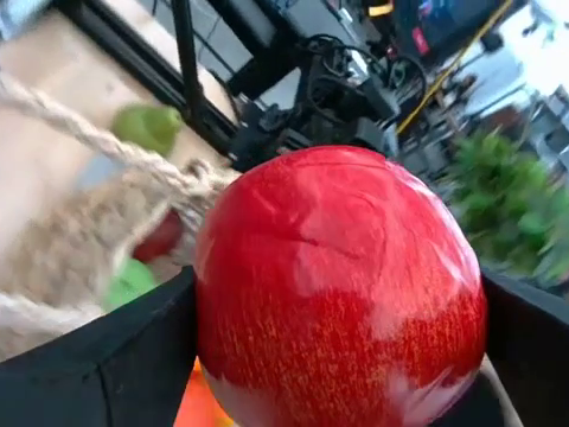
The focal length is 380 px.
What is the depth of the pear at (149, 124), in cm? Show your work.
Physical size ≈ 7.5 cm
Endpoints: (118, 112), (176, 135)
Apparent size = √((176 - 118)² + (135 - 112)²) = 62 px
Distance = focal length · physical size / apparent size = 380 · 7.5 / 62 = 46.0 cm
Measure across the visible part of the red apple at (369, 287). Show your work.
Physical size ≈ 6.6 cm
Endpoints: (197, 287), (480, 287)
Apparent size = 480 - 197 = 283 px
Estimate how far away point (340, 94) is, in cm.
53.3
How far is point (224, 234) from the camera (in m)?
0.090
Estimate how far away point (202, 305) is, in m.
0.090
